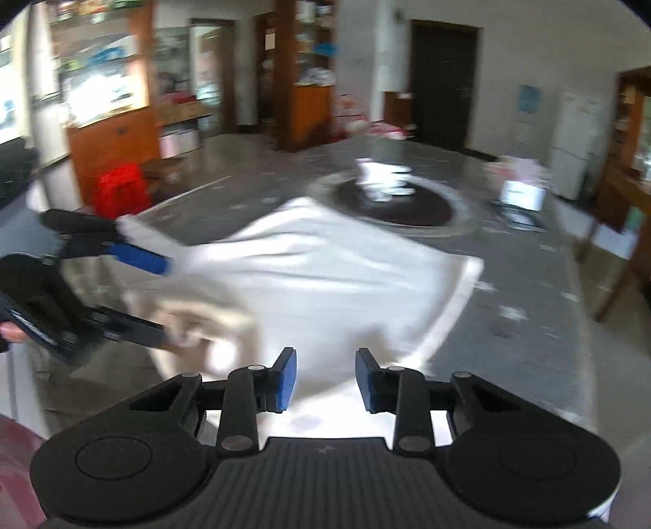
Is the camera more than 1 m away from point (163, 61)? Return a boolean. True
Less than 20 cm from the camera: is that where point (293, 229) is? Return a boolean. False
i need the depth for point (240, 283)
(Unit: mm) Looks like 310 mm.
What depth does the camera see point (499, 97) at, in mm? The camera is 3042 mm from point (499, 97).
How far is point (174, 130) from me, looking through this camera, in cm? Its depth is about 327 cm.
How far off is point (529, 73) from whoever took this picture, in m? 2.57 m.
